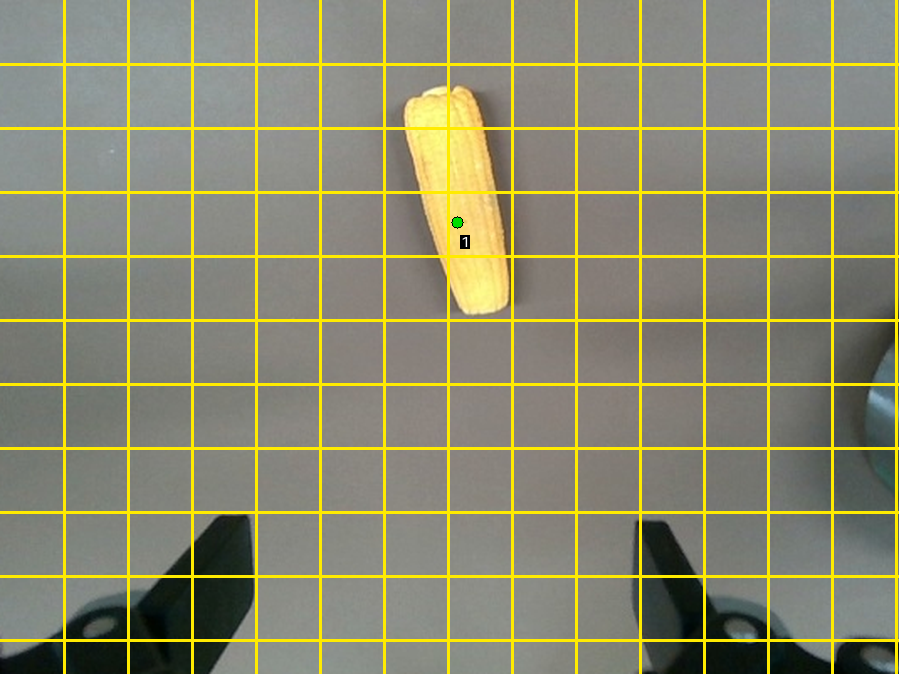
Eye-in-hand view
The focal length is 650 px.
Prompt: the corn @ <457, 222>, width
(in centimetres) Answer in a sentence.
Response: Measured across, the corn @ <457, 222> comes to 4.9 centimetres.

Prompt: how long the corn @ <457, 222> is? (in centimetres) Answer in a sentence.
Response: From one end to the other, the corn @ <457, 222> is roughly 15.4 centimetres.

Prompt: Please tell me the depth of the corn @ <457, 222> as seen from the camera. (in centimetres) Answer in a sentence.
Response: The camera is separated from the corn @ <457, 222> by 43.0 centimetres.

